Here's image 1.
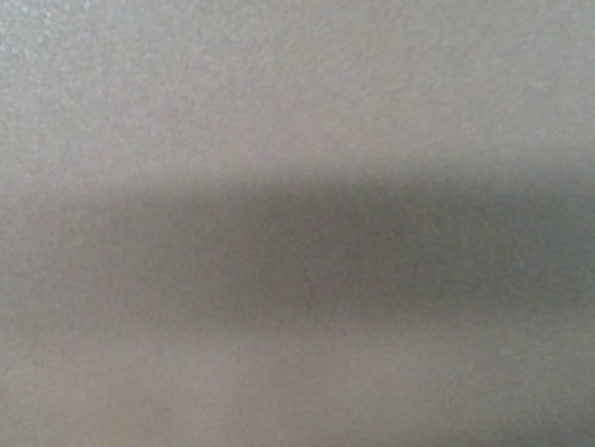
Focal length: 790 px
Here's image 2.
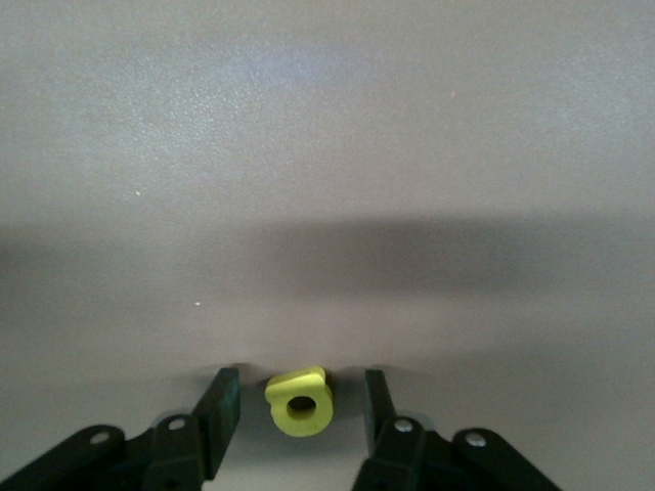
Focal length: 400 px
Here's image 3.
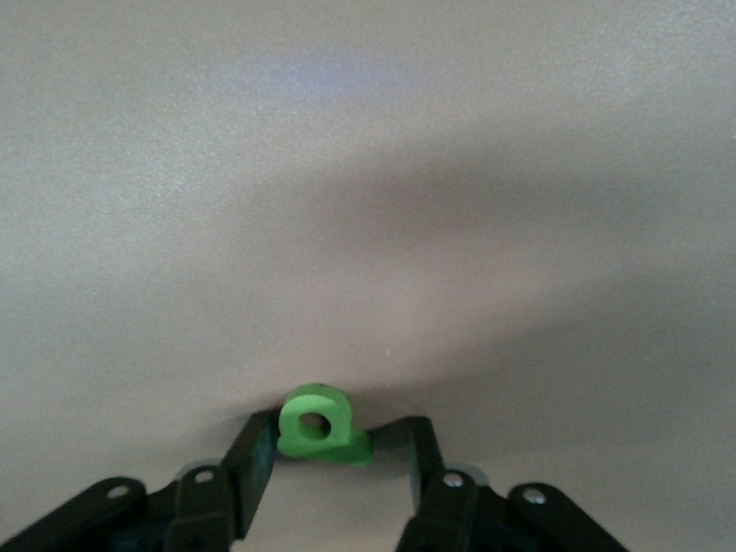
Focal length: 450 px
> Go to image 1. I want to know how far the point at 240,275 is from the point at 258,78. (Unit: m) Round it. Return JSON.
{"result_m": 0.04}
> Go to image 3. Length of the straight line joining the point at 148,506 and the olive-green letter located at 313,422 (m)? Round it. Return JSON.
{"result_m": 0.06}
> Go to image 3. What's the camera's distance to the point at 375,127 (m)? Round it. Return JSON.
{"result_m": 0.13}
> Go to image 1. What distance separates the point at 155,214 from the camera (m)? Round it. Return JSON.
{"result_m": 0.16}
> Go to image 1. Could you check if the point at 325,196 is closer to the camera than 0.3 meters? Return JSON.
{"result": true}
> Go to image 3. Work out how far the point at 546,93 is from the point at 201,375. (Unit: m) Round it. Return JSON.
{"result_m": 0.14}
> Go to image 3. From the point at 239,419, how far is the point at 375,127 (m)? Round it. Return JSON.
{"result_m": 0.11}
